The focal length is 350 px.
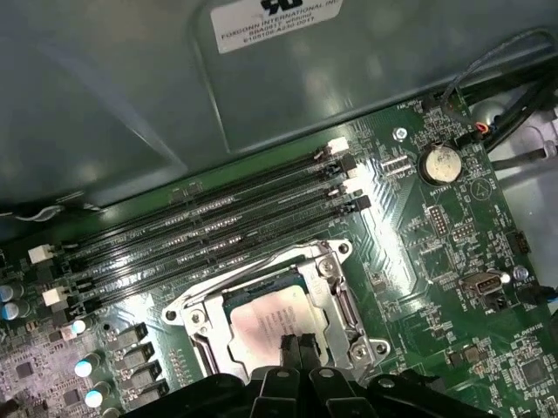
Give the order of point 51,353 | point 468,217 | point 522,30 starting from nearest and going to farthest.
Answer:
point 522,30 < point 51,353 < point 468,217

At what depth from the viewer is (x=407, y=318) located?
7.23 inches

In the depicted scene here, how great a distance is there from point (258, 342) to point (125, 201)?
0.098 meters

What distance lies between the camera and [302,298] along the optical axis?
6.80 inches

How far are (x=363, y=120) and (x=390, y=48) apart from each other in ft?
0.248

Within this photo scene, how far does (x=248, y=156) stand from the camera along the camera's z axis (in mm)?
182

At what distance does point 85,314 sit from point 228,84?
0.441ft

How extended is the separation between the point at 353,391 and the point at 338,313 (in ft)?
0.250

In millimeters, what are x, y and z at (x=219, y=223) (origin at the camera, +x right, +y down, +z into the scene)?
(-30, 5, 178)

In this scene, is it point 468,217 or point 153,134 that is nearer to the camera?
point 153,134

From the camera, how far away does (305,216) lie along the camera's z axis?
18.1 centimetres

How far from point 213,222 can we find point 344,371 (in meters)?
0.097

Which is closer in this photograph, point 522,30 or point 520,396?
point 522,30

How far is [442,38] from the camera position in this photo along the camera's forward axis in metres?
0.123

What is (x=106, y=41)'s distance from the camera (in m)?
0.064

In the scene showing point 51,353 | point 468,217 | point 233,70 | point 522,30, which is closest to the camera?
point 233,70

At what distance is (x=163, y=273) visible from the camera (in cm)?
17.5

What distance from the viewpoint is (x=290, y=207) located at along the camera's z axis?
0.592 ft

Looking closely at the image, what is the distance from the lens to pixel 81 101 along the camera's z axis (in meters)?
0.081

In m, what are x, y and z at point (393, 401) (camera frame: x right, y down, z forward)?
(0.032, 0.052, 0.095)

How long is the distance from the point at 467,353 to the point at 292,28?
0.185 meters

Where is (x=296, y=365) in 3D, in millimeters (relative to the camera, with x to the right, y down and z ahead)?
(7, 55, 124)

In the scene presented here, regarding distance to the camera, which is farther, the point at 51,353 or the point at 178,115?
the point at 51,353
